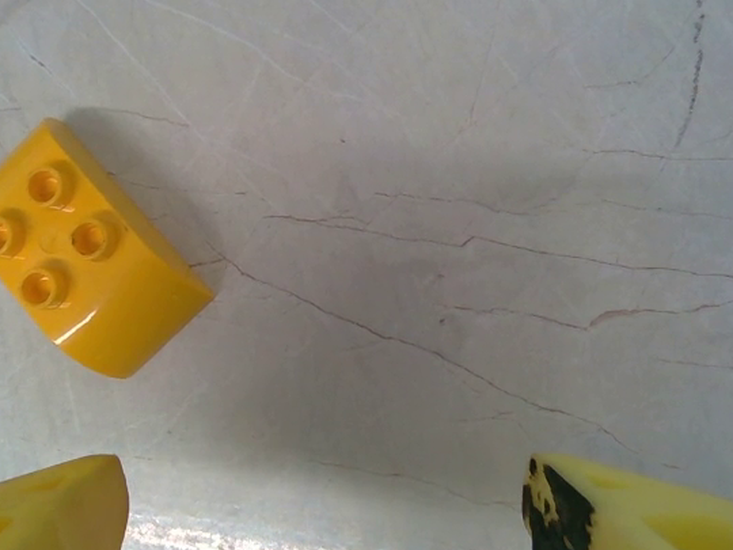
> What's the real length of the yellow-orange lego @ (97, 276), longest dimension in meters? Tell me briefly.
Looks like 0.058 meters.
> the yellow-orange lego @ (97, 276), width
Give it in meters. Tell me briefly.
I'd estimate 0.034 meters.
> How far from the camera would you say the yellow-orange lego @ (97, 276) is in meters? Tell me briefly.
I'd say 0.119 meters.
